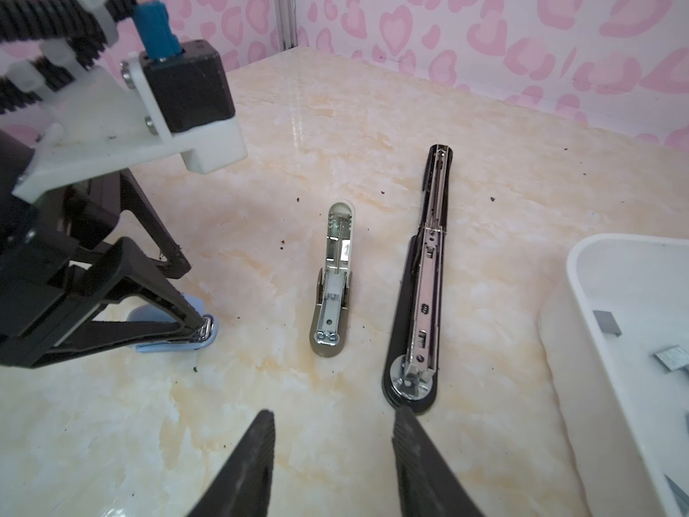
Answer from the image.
Sweeping the long black stapler at [422, 291] away from the staples at [673, 358] means moving it which way in the image, right or left?
left
If the long black stapler at [422, 291] is pushed straight away from the staples at [673, 358], which way does the long black stapler at [422, 291] slide in the image, right or left?
left
Scanning the photo from its left edge to its right, does the centre come after or before the white tray at [579, 291]?
before
